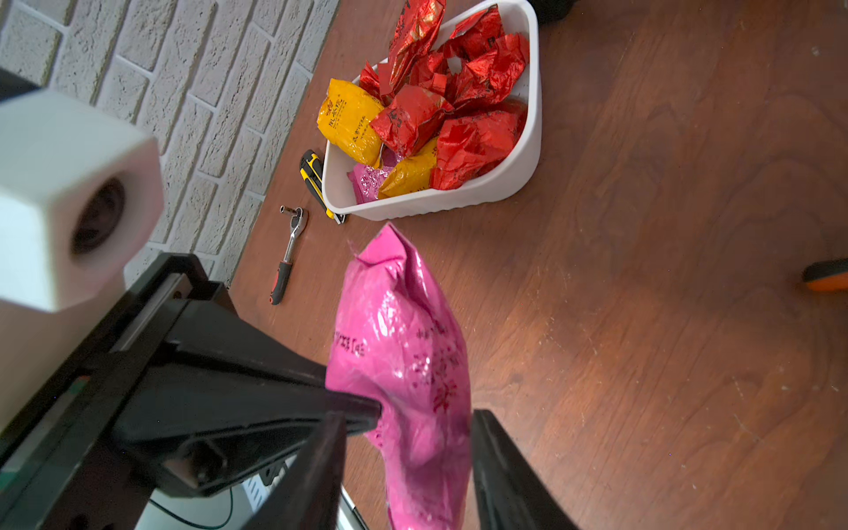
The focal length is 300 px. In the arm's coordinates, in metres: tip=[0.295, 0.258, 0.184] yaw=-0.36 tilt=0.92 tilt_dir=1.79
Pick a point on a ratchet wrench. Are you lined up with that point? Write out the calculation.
Ratchet wrench: at (298, 214)
Going straight down, the gripper lands at: (442, 420)
Gap right in the picture ≈ -0.345 m
Gap up in the picture ≈ 0.215 m
Picture right, in the arm's axes = (cos(yaw), sin(yaw)) = (cos(-0.36), sin(-0.36)) = (0.936, -0.352)
Picture up, in the arm's axes = (-sin(yaw), cos(yaw)) = (0.352, 0.936)
Move = gap right × picture right + gap up × picture up = -0.345 × (0.936, -0.352) + 0.215 × (0.352, 0.936) = (-0.247, 0.323) m
Target = tip + move = (0.295, 0.258) + (-0.247, 0.323) = (0.048, 0.581) m
Length of the move = √((-0.247)² + 0.323²) = 0.407 m
Lined up (within 0.02 m)? 0.407 ≥ 0.02, so no
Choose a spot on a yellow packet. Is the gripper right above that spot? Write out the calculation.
Yellow packet: at (351, 107)
Going straight down, the gripper lands at: (442, 420)
Gap right in the picture ≈ -0.148 m
Gap up in the picture ≈ 0.255 m
Picture right, in the arm's axes = (cos(yaw), sin(yaw)) = (cos(-0.36), sin(-0.36)) = (0.936, -0.352)
Picture up, in the arm's axes = (-sin(yaw), cos(yaw)) = (0.352, 0.936)
Move = gap right × picture right + gap up × picture up = -0.148 × (0.936, -0.352) + 0.255 × (0.352, 0.936) = (-0.049, 0.291) m
Target = tip + move = (0.295, 0.258) + (-0.049, 0.291) = (0.246, 0.549) m
Length of the move = √((-0.049)² + 0.291²) = 0.295 m
Lined up (within 0.02 m)? 0.295 ≥ 0.02, so no
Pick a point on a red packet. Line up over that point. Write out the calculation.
Red packet: at (410, 120)
Going straight down, the gripper lands at: (442, 420)
Gap right in the picture ≈ -0.065 m
Gap up in the picture ≈ 0.197 m
Picture right, in the arm's axes = (cos(yaw), sin(yaw)) = (cos(-0.36), sin(-0.36)) = (0.936, -0.352)
Picture up, in the arm's axes = (-sin(yaw), cos(yaw)) = (0.352, 0.936)
Move = gap right × picture right + gap up × picture up = -0.065 × (0.936, -0.352) + 0.197 × (0.352, 0.936) = (0.009, 0.207) m
Target = tip + move = (0.295, 0.258) + (0.009, 0.207) = (0.304, 0.465) m
Length of the move = √(0.009² + 0.207²) = 0.207 m
Lined up before moving (within 0.02 m)? 0.207 ≥ 0.02, so no
